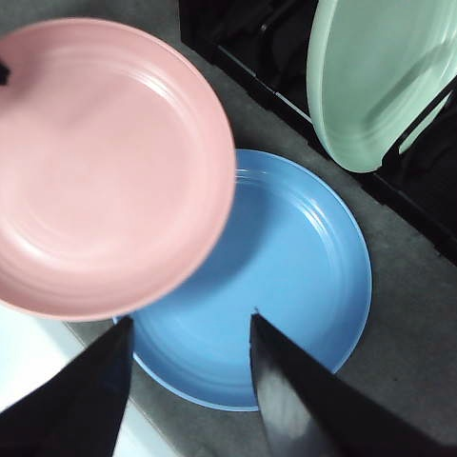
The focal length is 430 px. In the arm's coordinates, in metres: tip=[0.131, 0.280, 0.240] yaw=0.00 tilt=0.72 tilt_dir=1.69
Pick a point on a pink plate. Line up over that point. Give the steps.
Pink plate: at (71, 167)
Where the gripper would land: (215, 361)
Gap right in the picture ≈ -0.089 m
Gap up in the picture ≈ 0.115 m
Picture right, in the arm's axes = (cos(yaw), sin(yaw)) = (cos(0.00), sin(0.00)) = (1.000, 0.000)
Picture up, in the arm's axes = (-sin(yaw), cos(yaw)) = (0.000, 1.000)
Move = gap right × picture right + gap up × picture up = -0.089 × (1.000, 0.000) + 0.115 × (0.000, 1.000) = (-0.089, 0.115) m
New position = tip + move = (0.131, 0.280) + (-0.089, 0.115) = (0.042, 0.395) m
Length of the move = √((-0.089)² + 0.115²) = 0.145 m
Lined up before moving (within 0.02 m)? 0.145 ≥ 0.02, so no
